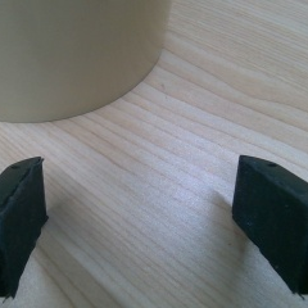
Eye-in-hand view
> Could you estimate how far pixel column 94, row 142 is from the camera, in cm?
Depth: 11.7 centimetres.
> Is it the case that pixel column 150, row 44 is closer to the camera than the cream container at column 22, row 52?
No
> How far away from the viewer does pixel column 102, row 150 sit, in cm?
The camera is 11.6 centimetres from pixel column 102, row 150.
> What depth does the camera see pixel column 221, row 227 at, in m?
0.106 metres.
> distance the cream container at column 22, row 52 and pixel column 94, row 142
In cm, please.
~4.6 centimetres
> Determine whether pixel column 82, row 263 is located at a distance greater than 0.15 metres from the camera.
No
